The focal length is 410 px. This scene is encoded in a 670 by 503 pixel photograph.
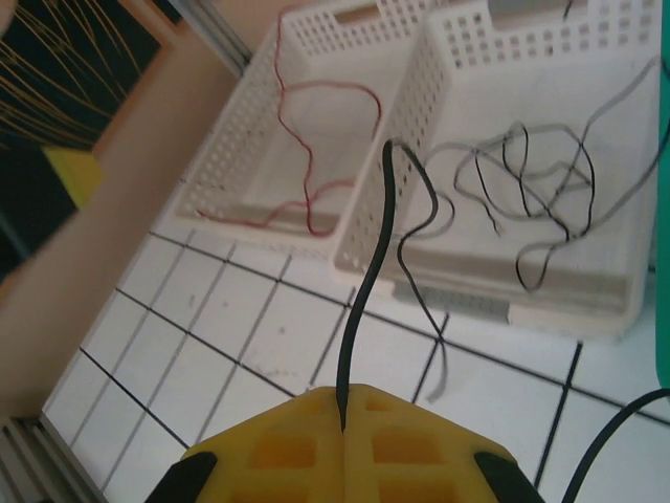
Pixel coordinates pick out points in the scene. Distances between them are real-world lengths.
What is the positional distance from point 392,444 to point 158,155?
2.487ft

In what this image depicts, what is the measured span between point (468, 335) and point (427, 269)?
7.2 cm

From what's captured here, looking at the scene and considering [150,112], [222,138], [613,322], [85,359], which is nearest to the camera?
[613,322]

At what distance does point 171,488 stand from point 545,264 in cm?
31.7

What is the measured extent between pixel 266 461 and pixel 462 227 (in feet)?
1.122

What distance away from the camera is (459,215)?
1.275ft

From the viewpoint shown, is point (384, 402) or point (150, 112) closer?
point (384, 402)

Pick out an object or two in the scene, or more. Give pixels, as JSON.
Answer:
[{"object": "held cable", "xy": [369, 271]}]

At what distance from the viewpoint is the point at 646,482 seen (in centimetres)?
24.8

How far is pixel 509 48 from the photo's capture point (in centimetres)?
40.7

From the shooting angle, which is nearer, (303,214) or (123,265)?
(303,214)

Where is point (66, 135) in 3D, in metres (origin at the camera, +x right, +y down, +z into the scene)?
(-0.402, -0.180, 0.614)

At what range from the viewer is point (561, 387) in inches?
11.44

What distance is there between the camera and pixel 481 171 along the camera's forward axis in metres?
0.397

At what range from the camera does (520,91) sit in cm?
41.1

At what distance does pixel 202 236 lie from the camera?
1.914ft

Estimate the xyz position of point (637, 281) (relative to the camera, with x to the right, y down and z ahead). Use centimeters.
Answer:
(16.5, 1.4, 22.3)

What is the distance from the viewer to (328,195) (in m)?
0.488
